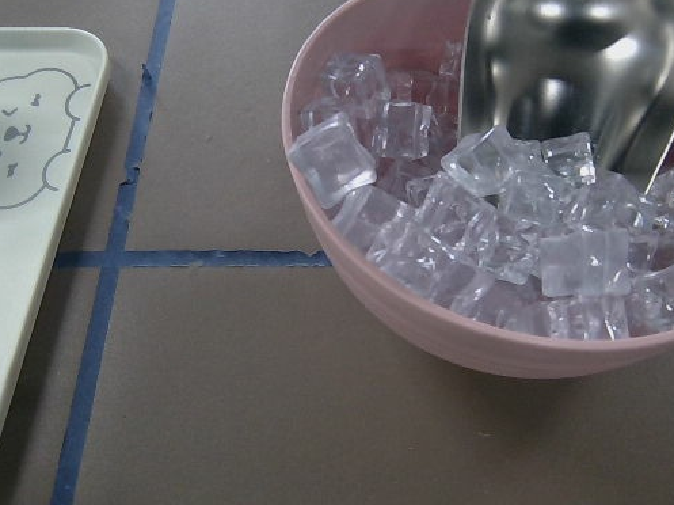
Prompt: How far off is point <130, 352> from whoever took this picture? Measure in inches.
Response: 12.3 inches

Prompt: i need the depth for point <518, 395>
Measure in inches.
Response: 11.5 inches

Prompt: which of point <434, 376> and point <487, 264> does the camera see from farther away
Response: point <434, 376>

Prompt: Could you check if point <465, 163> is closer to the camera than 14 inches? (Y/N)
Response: Y

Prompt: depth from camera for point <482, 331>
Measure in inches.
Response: 7.8 inches

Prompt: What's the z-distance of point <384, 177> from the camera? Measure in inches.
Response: 11.1 inches

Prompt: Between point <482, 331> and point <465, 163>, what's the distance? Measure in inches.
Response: 3.4 inches

